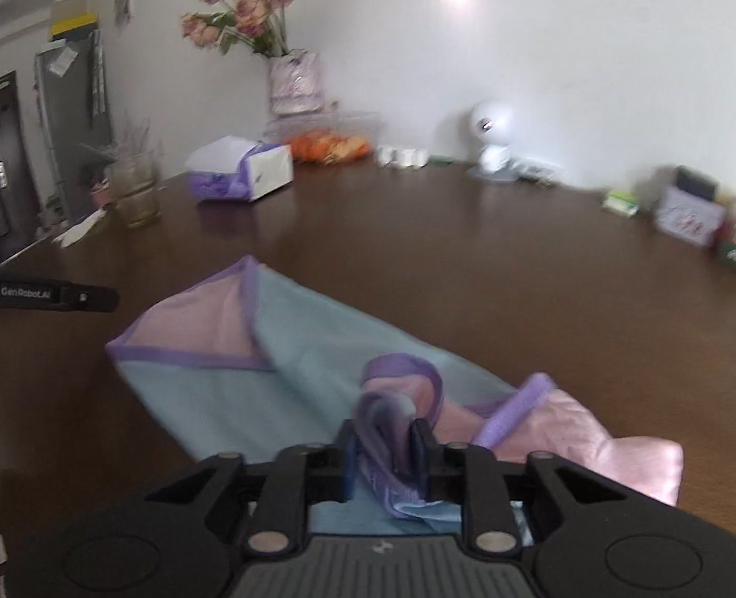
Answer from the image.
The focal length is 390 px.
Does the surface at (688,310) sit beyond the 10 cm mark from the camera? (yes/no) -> yes
